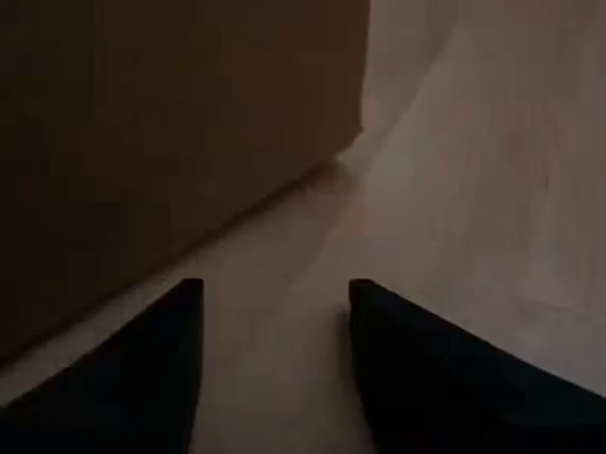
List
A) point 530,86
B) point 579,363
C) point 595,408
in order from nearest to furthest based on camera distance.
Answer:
point 595,408 → point 579,363 → point 530,86

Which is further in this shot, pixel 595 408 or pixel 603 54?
pixel 603 54

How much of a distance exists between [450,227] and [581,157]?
0.144 feet

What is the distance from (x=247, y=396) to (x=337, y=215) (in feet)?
0.16

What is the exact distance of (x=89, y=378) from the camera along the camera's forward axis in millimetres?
61

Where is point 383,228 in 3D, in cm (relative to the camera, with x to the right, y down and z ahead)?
(1.8, 0.0, 12.6)

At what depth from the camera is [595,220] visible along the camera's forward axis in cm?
12.8

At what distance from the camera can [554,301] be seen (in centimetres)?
11.3

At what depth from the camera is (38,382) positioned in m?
0.10

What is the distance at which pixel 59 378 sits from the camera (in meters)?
0.06

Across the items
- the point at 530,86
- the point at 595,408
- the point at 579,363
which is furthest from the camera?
the point at 530,86

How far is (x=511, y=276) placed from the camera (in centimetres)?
11.6

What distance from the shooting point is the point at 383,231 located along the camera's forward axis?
125 millimetres

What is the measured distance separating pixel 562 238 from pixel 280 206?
0.210 feet

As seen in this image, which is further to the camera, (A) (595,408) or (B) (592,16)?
(B) (592,16)

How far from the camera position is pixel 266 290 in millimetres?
115

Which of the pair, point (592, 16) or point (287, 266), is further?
point (592, 16)

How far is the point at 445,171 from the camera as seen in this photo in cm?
13.8

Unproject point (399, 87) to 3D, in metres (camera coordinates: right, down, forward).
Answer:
(0.029, -0.043, 0.162)

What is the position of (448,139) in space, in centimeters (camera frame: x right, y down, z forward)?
(3.9, -2.4, 14.7)

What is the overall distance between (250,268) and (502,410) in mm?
67

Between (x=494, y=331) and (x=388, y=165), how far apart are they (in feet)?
0.17

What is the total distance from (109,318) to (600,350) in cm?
10.0
